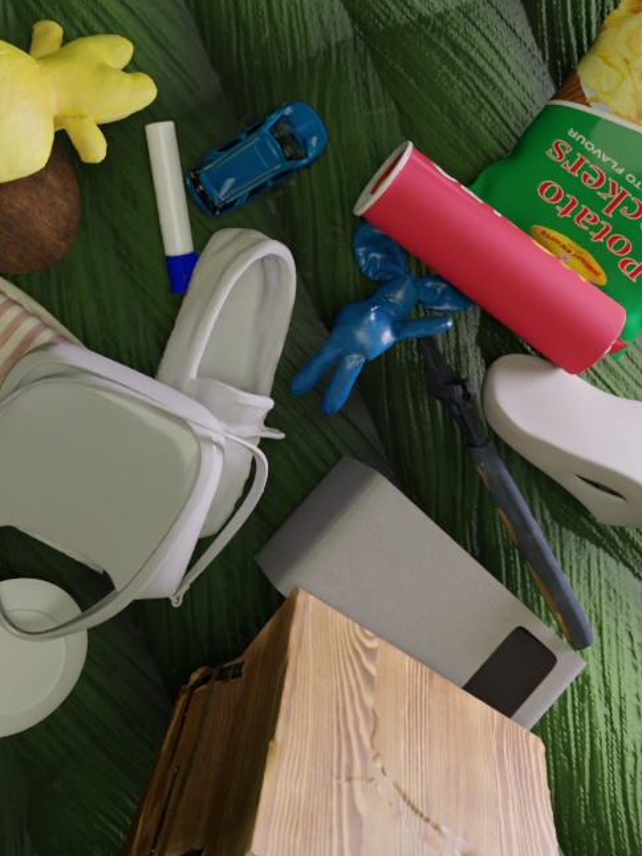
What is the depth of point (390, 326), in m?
0.934
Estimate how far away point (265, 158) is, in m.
0.942
